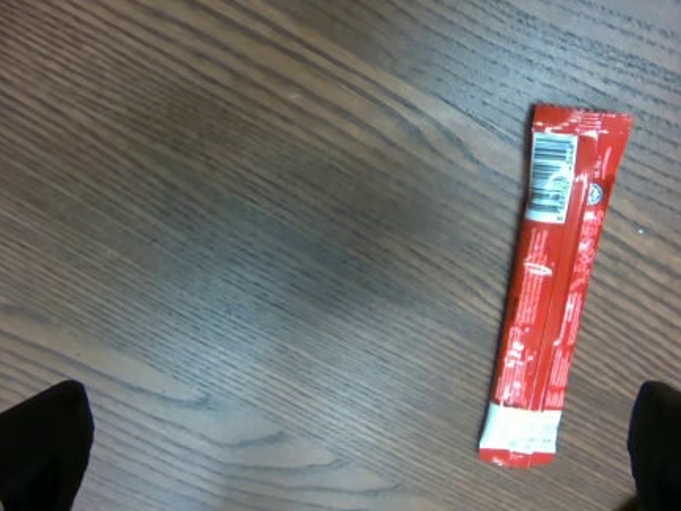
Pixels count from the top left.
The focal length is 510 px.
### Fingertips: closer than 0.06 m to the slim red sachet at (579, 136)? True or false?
False.

